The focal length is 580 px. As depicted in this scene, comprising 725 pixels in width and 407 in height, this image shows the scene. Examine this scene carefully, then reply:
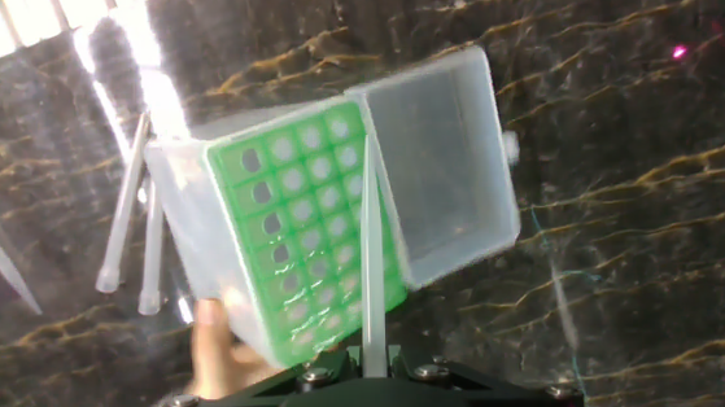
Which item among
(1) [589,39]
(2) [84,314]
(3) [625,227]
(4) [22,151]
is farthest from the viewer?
(2) [84,314]

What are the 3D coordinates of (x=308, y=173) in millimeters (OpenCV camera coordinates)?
(-26, -14, 278)

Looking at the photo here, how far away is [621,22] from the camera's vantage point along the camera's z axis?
0.363 meters

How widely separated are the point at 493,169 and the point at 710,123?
14.2cm

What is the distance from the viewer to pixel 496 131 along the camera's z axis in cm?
38.4

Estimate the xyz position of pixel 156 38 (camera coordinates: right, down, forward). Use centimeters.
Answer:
(-14.2, -11.4, 41.1)

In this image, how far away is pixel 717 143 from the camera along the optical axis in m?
0.379

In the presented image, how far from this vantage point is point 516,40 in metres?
0.376

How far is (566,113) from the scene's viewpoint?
38.7 centimetres

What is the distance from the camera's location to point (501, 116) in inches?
15.50

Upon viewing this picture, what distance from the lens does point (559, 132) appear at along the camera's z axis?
39.2cm

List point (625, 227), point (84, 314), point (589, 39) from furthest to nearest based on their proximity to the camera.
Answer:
point (84, 314) → point (625, 227) → point (589, 39)

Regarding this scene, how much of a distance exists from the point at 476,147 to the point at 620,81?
0.331ft

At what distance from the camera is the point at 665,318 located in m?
0.425

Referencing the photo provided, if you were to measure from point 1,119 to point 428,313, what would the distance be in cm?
35.2

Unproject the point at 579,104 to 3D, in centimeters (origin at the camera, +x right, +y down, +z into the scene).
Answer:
(14.4, -6.6, 38.4)

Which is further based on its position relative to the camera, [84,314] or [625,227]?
[84,314]

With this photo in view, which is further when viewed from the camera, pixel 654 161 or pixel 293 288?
pixel 654 161

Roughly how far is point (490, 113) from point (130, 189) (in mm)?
273

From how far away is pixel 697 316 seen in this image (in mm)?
421

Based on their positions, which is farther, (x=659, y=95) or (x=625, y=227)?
(x=625, y=227)

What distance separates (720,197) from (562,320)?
139mm

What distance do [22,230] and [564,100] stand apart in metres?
0.423
